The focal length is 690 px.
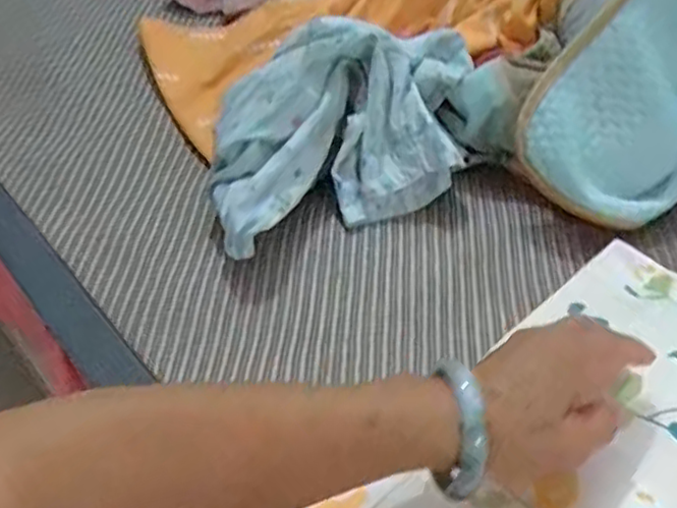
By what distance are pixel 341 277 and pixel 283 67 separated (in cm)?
17.9

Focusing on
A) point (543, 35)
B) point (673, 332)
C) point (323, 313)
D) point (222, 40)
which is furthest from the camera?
point (222, 40)

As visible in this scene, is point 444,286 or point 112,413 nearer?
point 112,413

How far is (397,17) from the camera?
2.259 ft

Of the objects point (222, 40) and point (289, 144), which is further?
point (222, 40)

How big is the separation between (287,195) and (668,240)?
31.2 cm

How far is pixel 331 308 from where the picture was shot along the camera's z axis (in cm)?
53.1

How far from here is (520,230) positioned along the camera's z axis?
575 millimetres

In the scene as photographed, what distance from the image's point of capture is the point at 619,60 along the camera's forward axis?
536 millimetres

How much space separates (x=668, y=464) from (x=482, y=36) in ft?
1.38

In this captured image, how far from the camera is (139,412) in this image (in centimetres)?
27.9

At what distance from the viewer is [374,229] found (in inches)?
23.04

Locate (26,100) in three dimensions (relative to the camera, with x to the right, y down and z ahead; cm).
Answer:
(-61.6, -30.4, 136.9)

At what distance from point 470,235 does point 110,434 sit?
1.224ft

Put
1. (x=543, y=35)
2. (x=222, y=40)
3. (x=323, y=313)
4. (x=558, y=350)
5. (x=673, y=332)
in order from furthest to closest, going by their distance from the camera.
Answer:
(x=222, y=40) → (x=543, y=35) → (x=323, y=313) → (x=673, y=332) → (x=558, y=350)

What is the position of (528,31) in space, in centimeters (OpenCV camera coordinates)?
(17.3, -20.3, 62.1)

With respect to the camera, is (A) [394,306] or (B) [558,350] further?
(A) [394,306]

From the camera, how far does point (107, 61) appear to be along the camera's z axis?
132.8cm

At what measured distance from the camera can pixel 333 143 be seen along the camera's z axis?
58.3cm

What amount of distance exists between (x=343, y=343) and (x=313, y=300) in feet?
0.16

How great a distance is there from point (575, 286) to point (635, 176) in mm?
111

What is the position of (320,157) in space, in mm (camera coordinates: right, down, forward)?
(-15, -81, 578)

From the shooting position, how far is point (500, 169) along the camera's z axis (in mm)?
617
